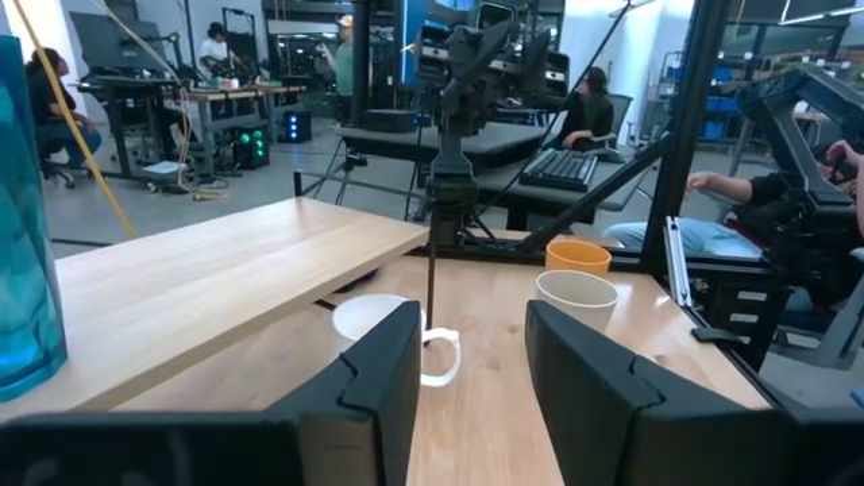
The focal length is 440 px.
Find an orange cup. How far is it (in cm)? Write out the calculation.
Position in the image: (583, 261)
Opposite edges: (545, 254), (610, 259)
Size in the image = sqrt((610 - 545)**2 + (259 - 254)**2) = 65 px
True size ~ 8.7 cm
Depth = focal length * true size / size in the image = 440 * 8.7 / 65 = 58.9 cm
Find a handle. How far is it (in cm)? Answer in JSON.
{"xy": [439, 332], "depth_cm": 40.7}
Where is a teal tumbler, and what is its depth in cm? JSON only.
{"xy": [31, 317], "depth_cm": 20.7}
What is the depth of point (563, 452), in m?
0.084
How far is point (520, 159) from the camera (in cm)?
134.1
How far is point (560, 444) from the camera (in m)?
0.085
